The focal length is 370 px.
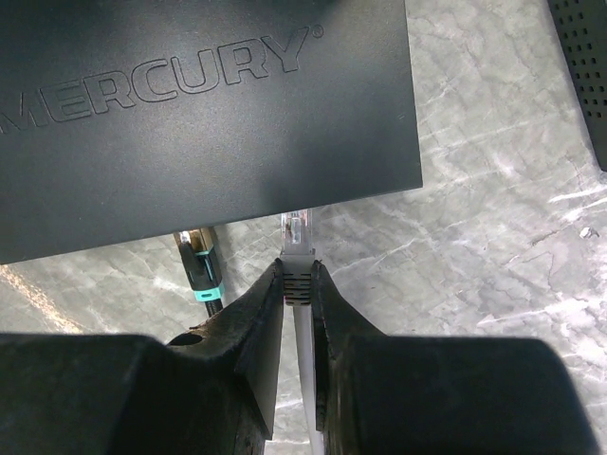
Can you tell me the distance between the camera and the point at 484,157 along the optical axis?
14.7cm

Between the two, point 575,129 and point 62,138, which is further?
point 575,129

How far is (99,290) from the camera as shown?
171mm

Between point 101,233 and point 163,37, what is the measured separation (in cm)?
7.0

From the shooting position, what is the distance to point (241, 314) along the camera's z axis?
9.2 cm

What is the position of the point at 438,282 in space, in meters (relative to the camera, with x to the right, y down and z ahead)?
(0.057, 0.025, 0.166)

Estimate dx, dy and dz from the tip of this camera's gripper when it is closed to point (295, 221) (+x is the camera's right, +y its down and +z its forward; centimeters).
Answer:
(0.0, -2.0, -1.0)

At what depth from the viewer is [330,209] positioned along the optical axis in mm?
155

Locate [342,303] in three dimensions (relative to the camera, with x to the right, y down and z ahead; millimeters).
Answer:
(9, 21, 101)

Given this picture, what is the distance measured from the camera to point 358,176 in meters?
0.124

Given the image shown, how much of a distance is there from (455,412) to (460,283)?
0.148 meters

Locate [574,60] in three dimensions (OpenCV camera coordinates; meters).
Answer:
(0.093, -0.058, 0.130)

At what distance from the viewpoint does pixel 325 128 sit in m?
0.118

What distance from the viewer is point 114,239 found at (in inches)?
5.23

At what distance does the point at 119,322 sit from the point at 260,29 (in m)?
0.146

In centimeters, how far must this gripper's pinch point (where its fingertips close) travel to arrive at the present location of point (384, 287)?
4.4

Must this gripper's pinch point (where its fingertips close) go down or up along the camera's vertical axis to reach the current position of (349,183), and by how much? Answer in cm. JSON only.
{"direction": "up", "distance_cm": 3.2}

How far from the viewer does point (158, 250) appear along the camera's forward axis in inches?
6.43

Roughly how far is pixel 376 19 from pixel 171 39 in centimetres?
6.0

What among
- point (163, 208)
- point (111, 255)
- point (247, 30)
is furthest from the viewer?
point (111, 255)

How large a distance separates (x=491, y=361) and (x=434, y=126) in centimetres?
12.5

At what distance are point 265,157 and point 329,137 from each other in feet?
0.072

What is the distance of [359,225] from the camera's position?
0.517ft

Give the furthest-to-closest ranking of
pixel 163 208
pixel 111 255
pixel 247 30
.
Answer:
pixel 111 255 > pixel 163 208 > pixel 247 30

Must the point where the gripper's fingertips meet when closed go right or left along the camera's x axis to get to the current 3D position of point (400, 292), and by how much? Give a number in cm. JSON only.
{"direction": "right", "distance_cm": 4.6}

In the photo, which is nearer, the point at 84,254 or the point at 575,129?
the point at 575,129

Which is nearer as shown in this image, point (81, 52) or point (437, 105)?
point (81, 52)
